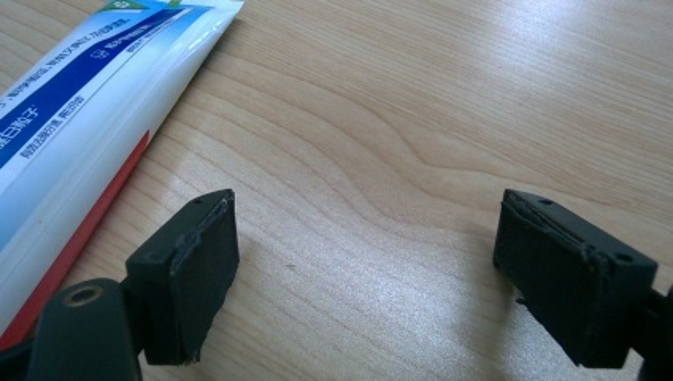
I want to know how far the toothpaste tube near (88, 102) is from the camera. Reply in plain English. About 4.0 inches.
I want to know how far the spot at pixel (430, 165) is from the camera. Reply in plain English. About 4.7 inches.
I want to know how far the spot at pixel (245, 57) is from the camera. Reply in plain English. About 5.8 inches.
I want to know how far the spot at pixel (621, 94) is from the camera. Reply in plain English. About 5.3 inches.
